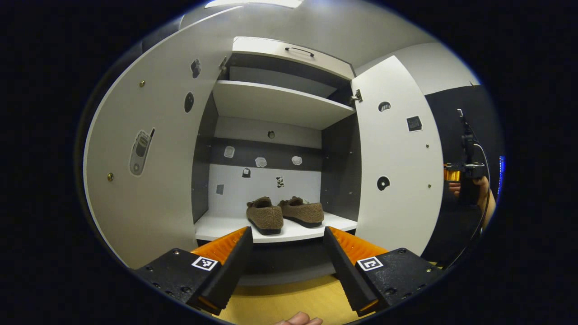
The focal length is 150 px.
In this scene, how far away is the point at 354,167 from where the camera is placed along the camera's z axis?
0.448 metres

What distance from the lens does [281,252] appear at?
481mm

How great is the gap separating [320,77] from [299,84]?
0.105 m

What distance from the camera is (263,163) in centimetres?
57.4

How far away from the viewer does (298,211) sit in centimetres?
39.8

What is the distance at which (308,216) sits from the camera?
366 millimetres

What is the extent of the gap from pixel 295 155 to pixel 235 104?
342 millimetres

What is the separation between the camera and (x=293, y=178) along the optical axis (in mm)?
611

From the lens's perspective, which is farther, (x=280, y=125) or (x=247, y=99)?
(x=280, y=125)

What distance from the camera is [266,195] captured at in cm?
57.0

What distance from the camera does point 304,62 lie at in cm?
39.0

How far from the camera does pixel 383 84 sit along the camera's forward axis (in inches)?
12.04

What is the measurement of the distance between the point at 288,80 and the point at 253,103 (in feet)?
0.690

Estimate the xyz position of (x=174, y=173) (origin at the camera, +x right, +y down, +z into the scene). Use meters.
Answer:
(-0.180, 0.014, 0.177)

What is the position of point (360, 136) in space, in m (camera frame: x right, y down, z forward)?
(0.235, -0.109, 0.427)

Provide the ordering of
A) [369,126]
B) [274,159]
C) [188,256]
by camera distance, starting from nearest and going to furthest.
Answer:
[188,256] → [369,126] → [274,159]

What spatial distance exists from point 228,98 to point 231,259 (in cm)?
48.3

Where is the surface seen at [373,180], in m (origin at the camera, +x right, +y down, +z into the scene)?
(0.242, 0.049, 0.363)

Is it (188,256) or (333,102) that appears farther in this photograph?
(333,102)

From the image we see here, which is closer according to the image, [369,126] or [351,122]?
[369,126]

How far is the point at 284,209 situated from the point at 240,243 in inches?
14.52

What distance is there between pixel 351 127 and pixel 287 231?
0.442 meters

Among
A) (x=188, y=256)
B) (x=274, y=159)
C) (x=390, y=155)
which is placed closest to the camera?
(x=188, y=256)
